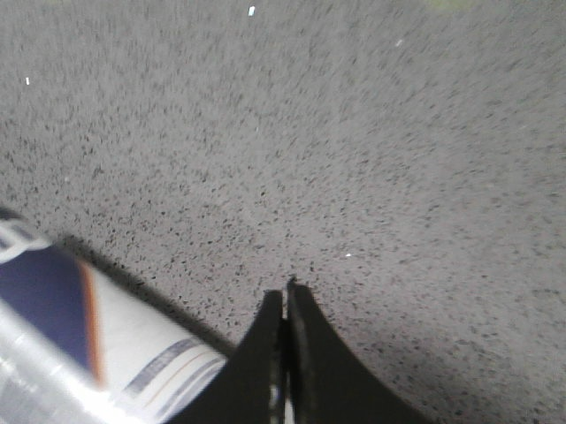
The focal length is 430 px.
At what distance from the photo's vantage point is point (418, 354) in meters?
0.23

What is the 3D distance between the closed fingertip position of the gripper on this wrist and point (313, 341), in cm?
3.2

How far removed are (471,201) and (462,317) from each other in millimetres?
73

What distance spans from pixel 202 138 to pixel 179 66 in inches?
2.99

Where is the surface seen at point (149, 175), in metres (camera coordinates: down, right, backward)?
(-0.018, -0.090, -0.298)

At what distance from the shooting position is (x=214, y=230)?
27.4 cm

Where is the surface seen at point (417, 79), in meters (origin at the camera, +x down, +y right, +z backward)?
(-0.090, 0.100, -0.319)

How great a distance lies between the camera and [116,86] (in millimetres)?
342

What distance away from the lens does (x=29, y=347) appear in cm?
20.1

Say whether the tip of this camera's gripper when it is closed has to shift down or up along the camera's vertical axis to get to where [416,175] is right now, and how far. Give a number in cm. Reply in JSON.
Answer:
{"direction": "up", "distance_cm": 4.9}

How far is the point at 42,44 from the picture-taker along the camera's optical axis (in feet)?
1.23

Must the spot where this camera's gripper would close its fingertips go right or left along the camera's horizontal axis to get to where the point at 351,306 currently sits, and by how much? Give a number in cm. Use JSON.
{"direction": "right", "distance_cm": 3.7}

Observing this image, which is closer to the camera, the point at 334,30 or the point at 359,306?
the point at 359,306

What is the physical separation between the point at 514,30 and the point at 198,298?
303 millimetres

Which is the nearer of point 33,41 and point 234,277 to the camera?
point 234,277

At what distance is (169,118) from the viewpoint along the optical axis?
321 millimetres

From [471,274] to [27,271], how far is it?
9.23 inches

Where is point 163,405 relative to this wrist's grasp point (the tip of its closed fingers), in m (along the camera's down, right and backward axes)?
(0.052, -0.051, -0.065)

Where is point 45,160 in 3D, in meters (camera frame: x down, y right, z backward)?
(-0.030, -0.167, -0.312)

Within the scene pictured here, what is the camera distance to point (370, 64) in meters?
0.33

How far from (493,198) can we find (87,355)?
0.24 metres

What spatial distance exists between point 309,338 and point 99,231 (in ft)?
0.75

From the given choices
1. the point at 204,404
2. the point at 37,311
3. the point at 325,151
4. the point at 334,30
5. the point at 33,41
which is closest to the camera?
the point at 204,404

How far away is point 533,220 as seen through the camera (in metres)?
0.26

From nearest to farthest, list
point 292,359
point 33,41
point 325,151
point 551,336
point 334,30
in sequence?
point 292,359
point 551,336
point 325,151
point 334,30
point 33,41

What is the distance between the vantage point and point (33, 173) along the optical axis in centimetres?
30.8
